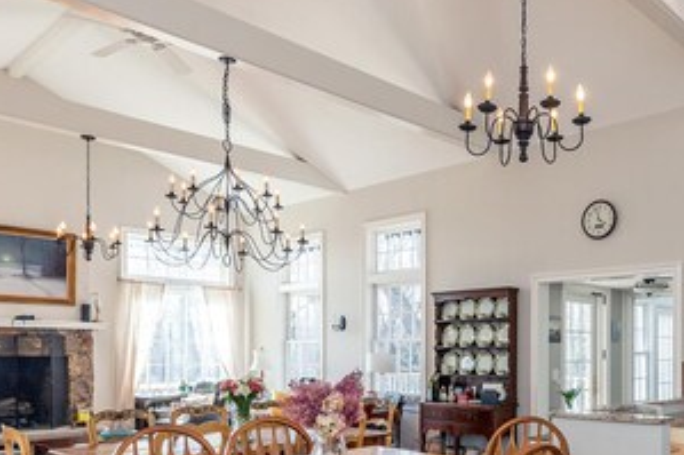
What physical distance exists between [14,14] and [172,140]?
5.74ft

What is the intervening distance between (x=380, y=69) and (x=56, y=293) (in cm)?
529

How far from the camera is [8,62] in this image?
8.59 meters

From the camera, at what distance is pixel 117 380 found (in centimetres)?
949

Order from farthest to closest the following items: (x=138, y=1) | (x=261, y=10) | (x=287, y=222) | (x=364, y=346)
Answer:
(x=287, y=222), (x=364, y=346), (x=261, y=10), (x=138, y=1)

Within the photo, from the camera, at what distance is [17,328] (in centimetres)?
893

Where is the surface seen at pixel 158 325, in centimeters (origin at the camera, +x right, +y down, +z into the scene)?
(-248, 142, 1005)

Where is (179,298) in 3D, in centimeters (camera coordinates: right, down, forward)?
(-225, 106, 1031)

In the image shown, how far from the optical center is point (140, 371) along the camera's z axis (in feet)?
31.6

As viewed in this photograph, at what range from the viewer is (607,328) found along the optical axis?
726 cm

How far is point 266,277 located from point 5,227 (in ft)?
10.5

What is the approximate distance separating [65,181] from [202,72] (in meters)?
2.89

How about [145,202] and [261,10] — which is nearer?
[261,10]

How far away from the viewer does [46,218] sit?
9.48 m

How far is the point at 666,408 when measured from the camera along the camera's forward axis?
15.2 ft

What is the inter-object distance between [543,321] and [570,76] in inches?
89.1

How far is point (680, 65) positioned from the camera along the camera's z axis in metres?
5.29

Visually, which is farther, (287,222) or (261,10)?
(287,222)

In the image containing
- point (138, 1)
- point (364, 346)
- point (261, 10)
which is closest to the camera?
point (138, 1)

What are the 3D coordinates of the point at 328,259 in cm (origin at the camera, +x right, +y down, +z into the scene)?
(-14, 45, 919)

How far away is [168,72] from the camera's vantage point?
8.05 metres

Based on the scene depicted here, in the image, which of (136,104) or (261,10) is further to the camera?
(136,104)

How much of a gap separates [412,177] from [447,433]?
9.90 feet
